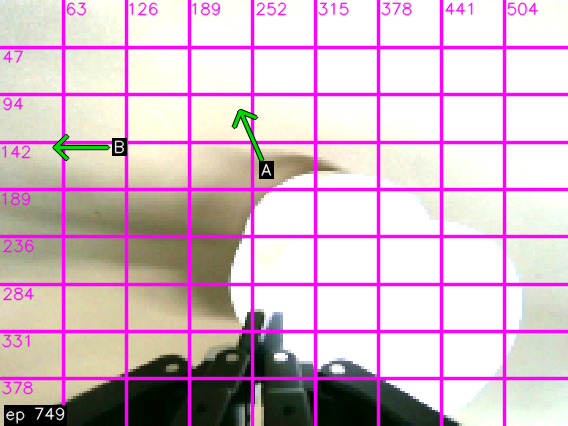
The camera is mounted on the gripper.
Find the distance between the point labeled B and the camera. ~17.3cm
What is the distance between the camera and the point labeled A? ~18.5cm
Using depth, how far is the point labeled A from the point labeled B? ~9.5cm
